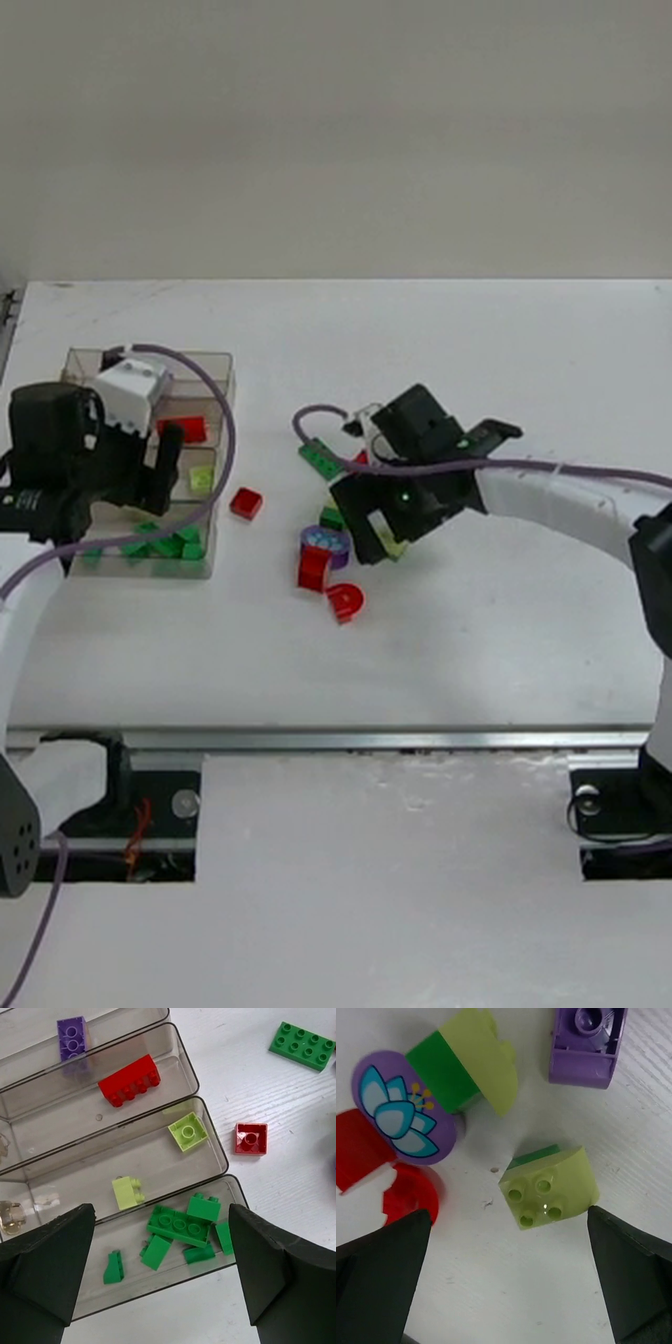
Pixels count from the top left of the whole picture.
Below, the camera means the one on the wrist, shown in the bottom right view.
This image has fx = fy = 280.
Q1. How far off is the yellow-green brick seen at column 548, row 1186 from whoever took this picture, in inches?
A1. 5.6 inches

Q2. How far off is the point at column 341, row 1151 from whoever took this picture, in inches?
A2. 5.5 inches

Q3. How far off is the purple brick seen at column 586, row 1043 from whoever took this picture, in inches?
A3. 5.0 inches

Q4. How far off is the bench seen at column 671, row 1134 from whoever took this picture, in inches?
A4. 6.0 inches

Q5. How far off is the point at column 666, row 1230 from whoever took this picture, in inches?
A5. 7.0 inches

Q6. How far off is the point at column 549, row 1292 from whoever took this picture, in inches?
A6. 8.6 inches

